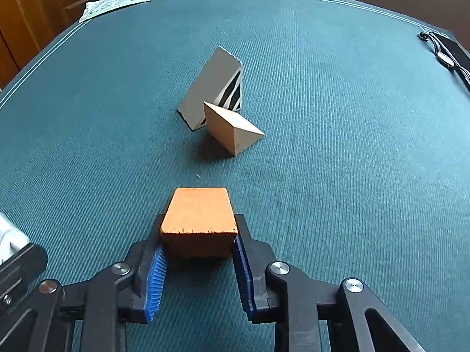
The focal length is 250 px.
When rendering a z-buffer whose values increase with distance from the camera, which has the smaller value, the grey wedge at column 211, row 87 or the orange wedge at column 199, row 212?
The orange wedge
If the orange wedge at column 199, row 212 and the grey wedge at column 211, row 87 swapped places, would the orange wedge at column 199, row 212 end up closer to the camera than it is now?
No
